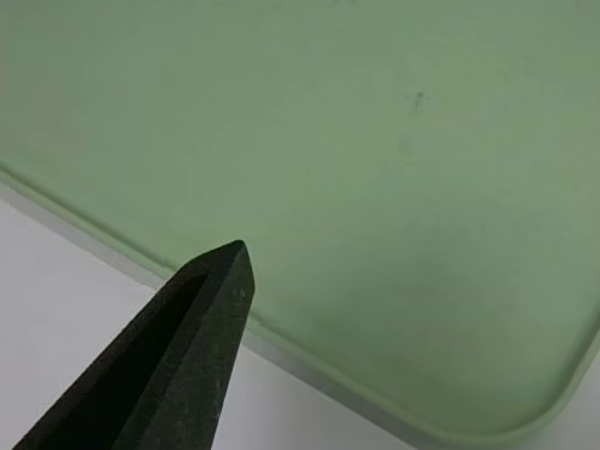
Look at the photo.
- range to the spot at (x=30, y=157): 32.8 centimeters
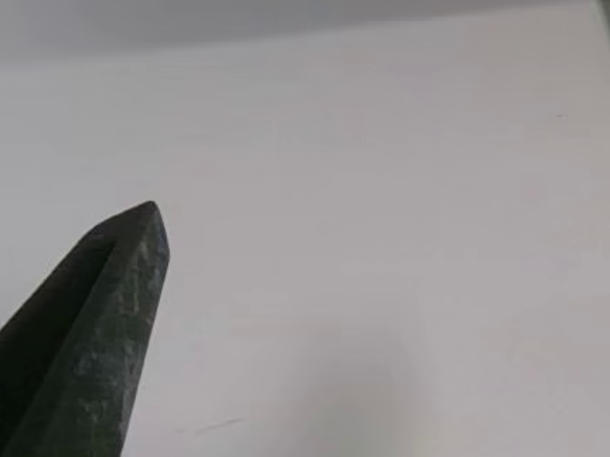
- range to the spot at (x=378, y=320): 25.7 centimeters
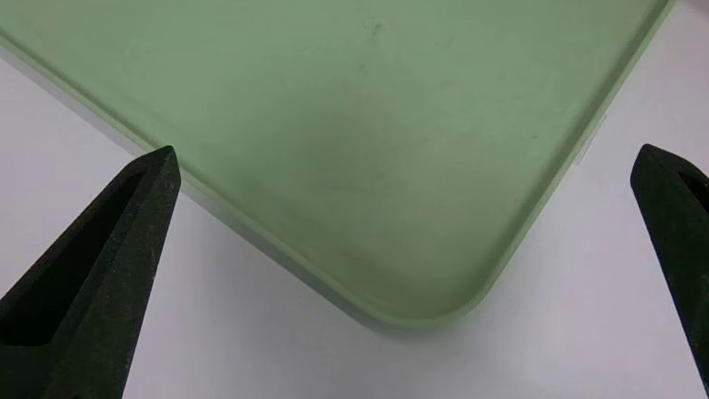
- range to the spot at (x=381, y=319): 22.7 centimeters
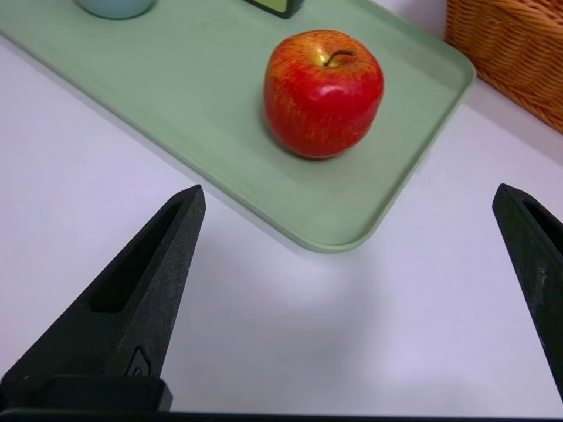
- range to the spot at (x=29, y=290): 20.8 centimeters
